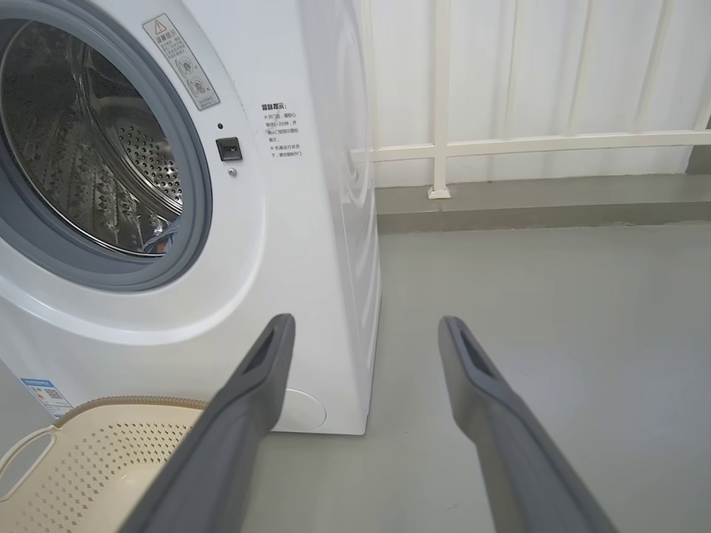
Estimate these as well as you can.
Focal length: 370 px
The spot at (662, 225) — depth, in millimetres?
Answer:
approx. 1047 millimetres
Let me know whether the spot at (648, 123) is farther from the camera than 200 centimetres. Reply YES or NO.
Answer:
NO
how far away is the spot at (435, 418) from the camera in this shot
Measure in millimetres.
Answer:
approx. 576 millimetres
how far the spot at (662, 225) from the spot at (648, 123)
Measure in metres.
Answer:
approx. 0.305 metres
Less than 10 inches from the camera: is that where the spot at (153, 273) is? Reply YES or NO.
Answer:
NO
